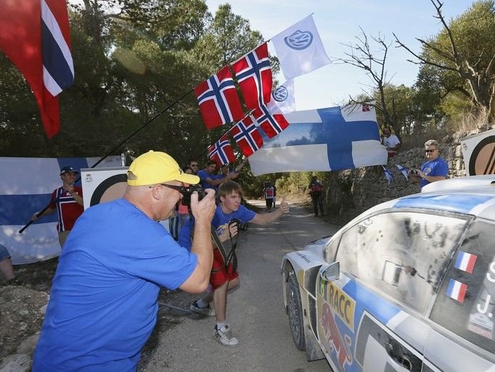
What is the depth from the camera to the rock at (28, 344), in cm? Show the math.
Opposite edges: (37, 332), (29, 354)
Real size across the line of sight ~ 24.5 cm
Apparent size = sqrt((37 - 29)**2 + (354 - 332)**2) = 23 px
Focal length ~ 320 px
Depth = focal length * real size / apparent size = 320 * 24.5 / 23 = 340.9 cm
